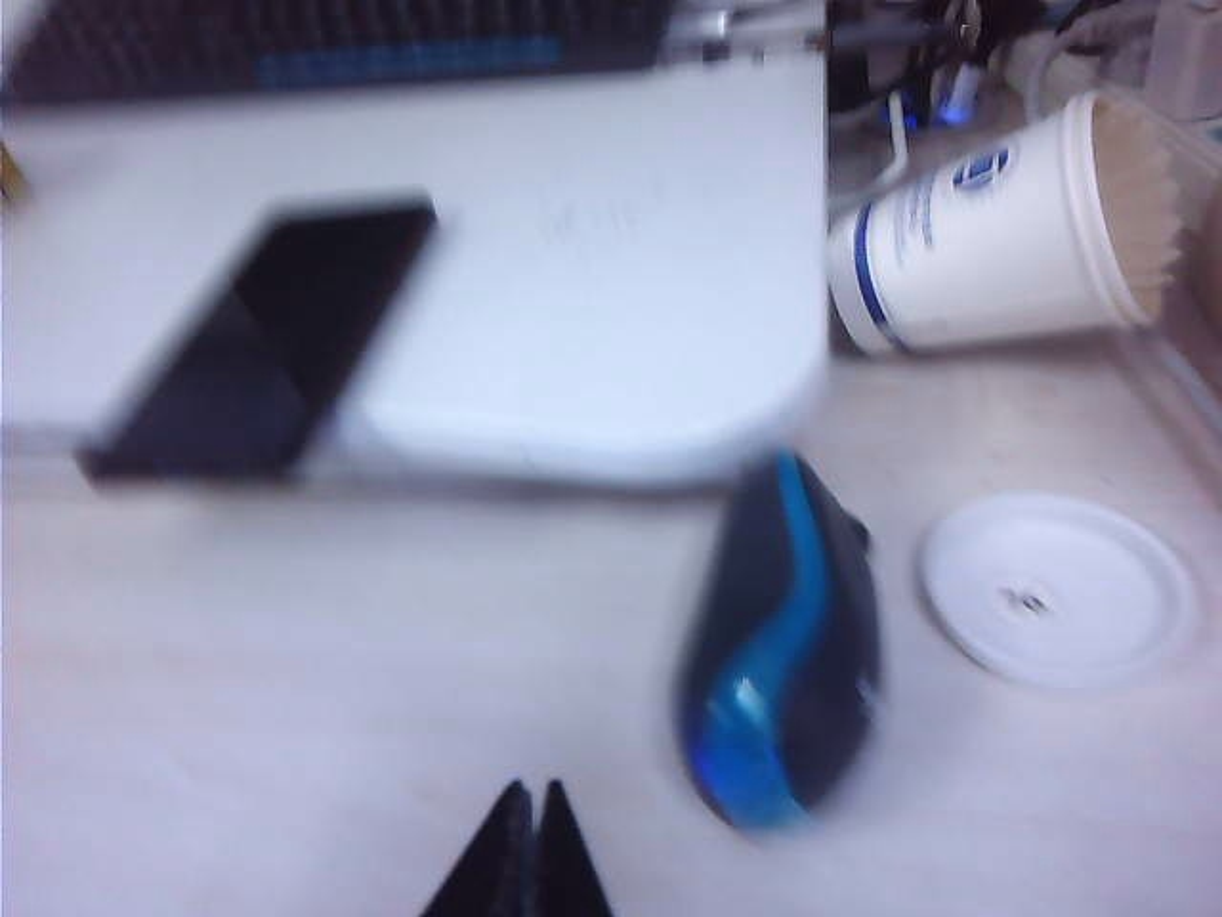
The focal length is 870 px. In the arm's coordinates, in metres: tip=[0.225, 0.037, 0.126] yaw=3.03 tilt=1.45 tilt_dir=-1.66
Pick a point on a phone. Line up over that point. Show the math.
Phone: pixel (235, 409)
Going straight down, the gripper lands: below the image
Gap right in the image: about -0.125 m
Gap up in the image: about 0.168 m
Image right, in the arm's axes = (cos(yaw), sin(yaw)) = (cos(3.03), sin(3.03)) = (-0.994, 0.111)
Image up, in the arm's axes = (-sin(yaw), cos(yaw)) = (-0.111, -0.994)
Move = gap right * image right + gap up * image up = -0.125 * (-0.994, 0.111) + 0.168 * (-0.111, -0.994) = (0.106, -0.181) m
Target = tip + move = (0.225, 0.037) + (0.106, -0.181) = (0.331, -0.144) m
Distance to move = sqrt(0.106^2 + (-0.181)^2) = 0.210 m
Lined up before moving (within 0.02 m)? 0.210 >= 0.02, so no
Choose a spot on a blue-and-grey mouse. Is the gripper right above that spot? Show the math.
Blue-and-grey mouse: pixel (778, 682)
Going straight down, the gripper lands: below the image
Gap right in the image: about 0.030 m
Gap up in the image: about 0.067 m
Image right, in the arm's axes = (cos(yaw), sin(yaw)) = (cos(3.03), sin(3.03)) = (-0.994, 0.111)
Image up, in the arm's axes = (-sin(yaw), cos(yaw)) = (-0.111, -0.994)
Move = gap right * image right + gap up * image up = 0.030 * (-0.994, 0.111) + 0.067 * (-0.111, -0.994) = (-0.037, -0.063) m
Target = tip + move = (0.225, 0.037) + (-0.037, -0.063) = (0.188, -0.026) m
Distance to move = sqrt((-0.037)^2 + (-0.063)^2) = 0.073 m
Lined up (within 0.02 m)? 0.073 >= 0.02, so no
